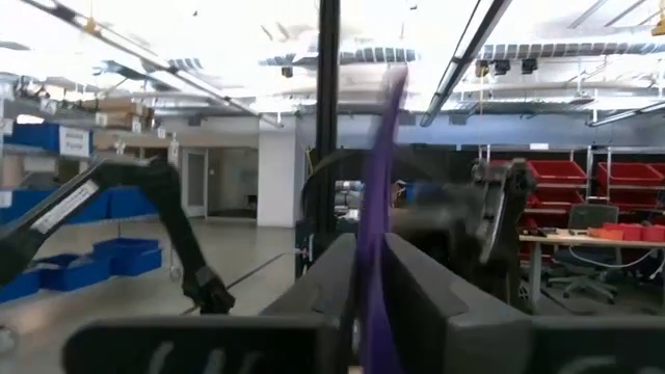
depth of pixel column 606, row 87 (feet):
14.1
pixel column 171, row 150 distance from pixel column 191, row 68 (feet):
4.1
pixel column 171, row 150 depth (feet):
13.3
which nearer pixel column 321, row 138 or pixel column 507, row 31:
pixel column 321, row 138
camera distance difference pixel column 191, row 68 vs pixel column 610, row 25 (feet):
3.2
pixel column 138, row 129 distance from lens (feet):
11.7
